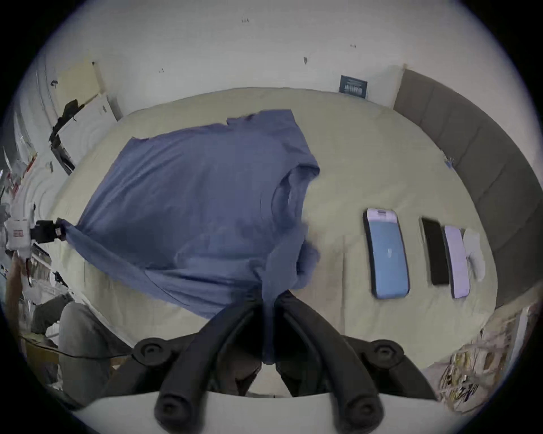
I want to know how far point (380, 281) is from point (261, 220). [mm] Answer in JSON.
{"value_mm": 200}
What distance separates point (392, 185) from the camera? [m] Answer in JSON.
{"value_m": 0.282}
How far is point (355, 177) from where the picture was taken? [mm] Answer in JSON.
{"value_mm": 293}
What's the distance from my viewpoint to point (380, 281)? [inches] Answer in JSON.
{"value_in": 7.4}
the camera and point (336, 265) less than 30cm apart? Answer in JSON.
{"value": true}
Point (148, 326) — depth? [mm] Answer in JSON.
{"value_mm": 159}
